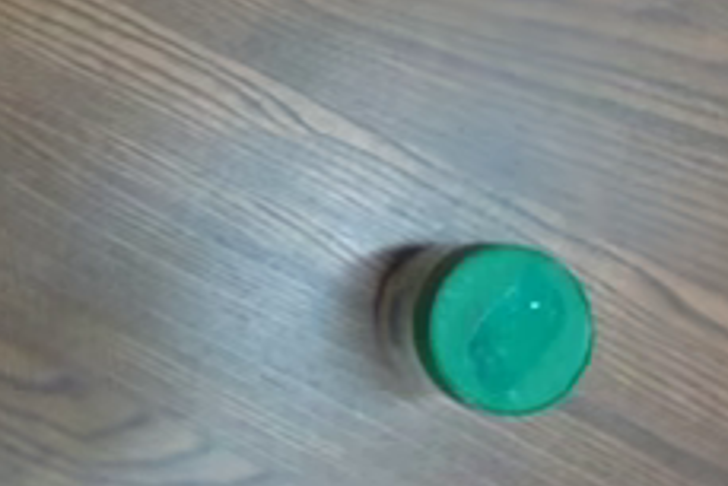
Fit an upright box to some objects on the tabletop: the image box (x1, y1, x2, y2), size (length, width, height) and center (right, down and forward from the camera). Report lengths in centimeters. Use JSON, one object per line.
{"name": "green-lidded jar", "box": [378, 245, 594, 416], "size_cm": [7.2, 6.3, 8.5], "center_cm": [4.0, 3.4, 45.0]}

